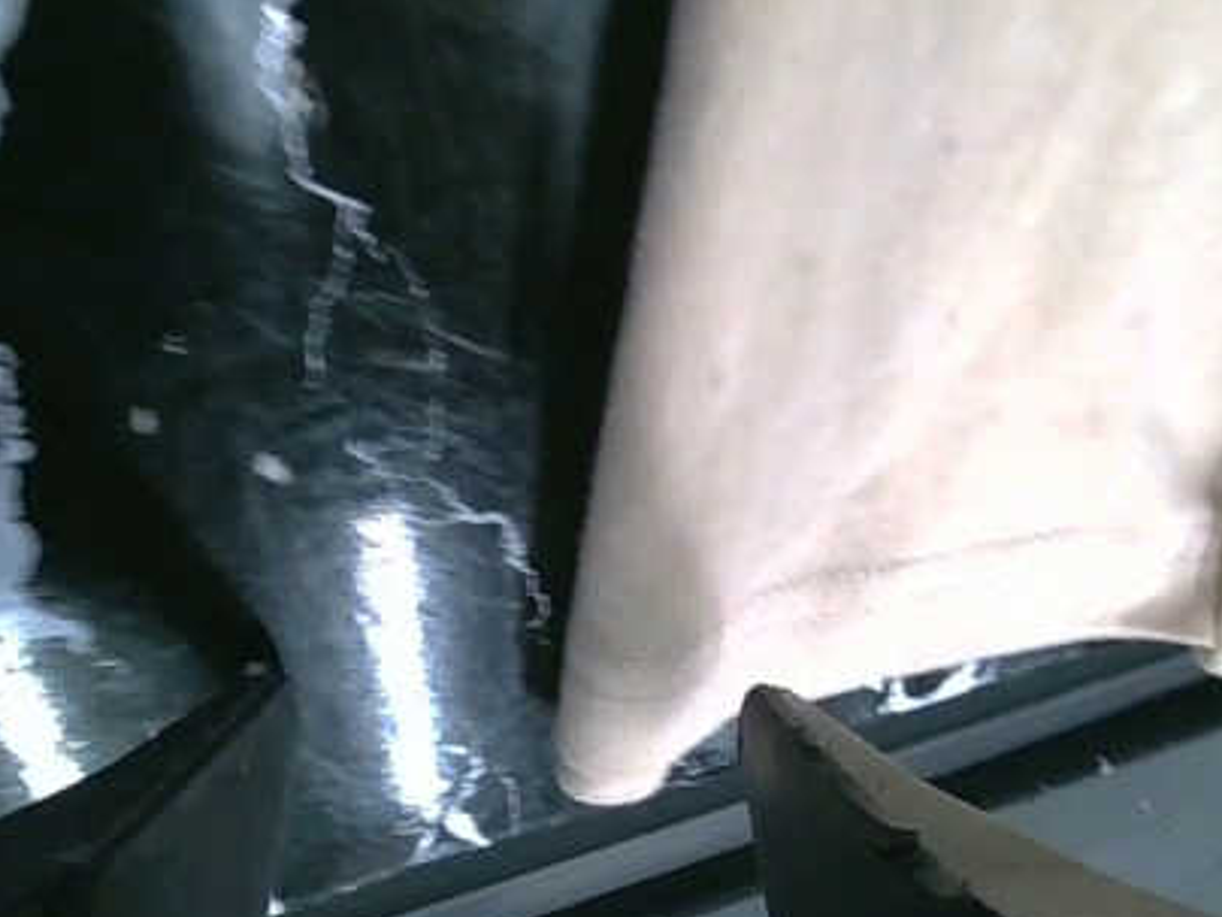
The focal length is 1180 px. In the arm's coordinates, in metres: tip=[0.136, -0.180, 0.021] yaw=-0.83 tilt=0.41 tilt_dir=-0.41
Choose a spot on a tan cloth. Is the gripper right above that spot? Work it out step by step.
Tan cloth: at (1014, 358)
Where the gripper would land: (481, 644)
Error right in the image ≈ 0.074 m
Error up in the image ≈ 0.031 m
Image right, in the arm's axes = (cos(yaw), sin(yaw)) = (cos(-0.83), sin(-0.83)) = (0.675, -0.738)
Image up, in the arm's axes = (-sin(yaw), cos(yaw)) = (0.738, 0.675)
Move = error right · image right + error up · image up = 0.074 · (0.675, -0.738) + 0.031 · (0.738, 0.675) = (0.073, -0.034) m
Target = tip + move = (0.136, -0.180) + (0.073, -0.034) = (0.209, -0.214) m
Distance to move = √(0.073² + (-0.034)²) = 0.081 m
Lined up (within 0.02 m)? 0.081 ≥ 0.02, so no
